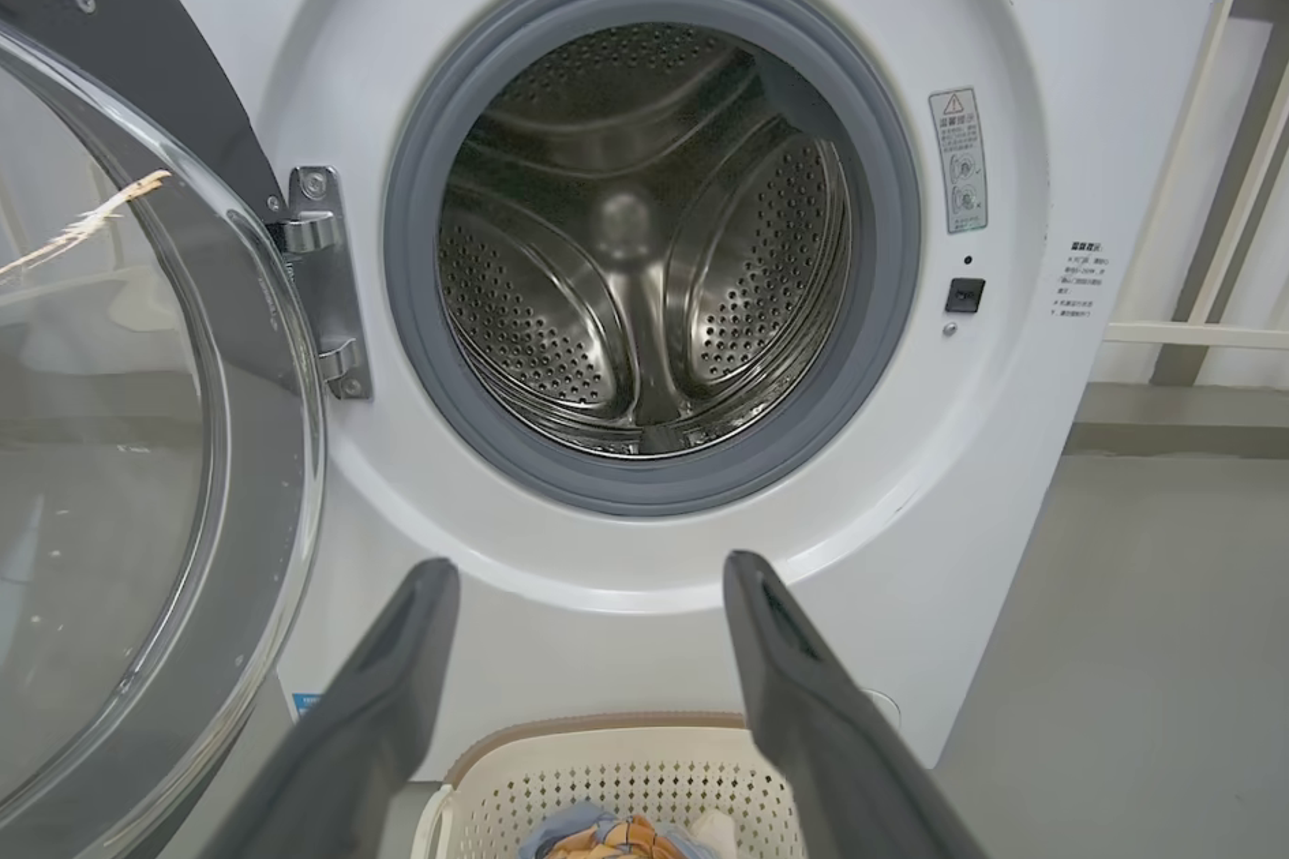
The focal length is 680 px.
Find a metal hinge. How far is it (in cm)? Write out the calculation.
Position in the image: (317, 244)
Edge pixels: (301, 166), (342, 399)
Span in the image = √((342 - 301)² + (399 - 166)²) = 237 px
Real span ≈ 13.5 cm
Distance = focal length · real span / span in the image = 680 · 13.5 / 237 = 38.7 cm
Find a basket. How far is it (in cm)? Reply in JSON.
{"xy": [681, 769], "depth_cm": 52.4}
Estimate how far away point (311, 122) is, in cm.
35.2
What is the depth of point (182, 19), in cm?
26.5
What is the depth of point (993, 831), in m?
0.567
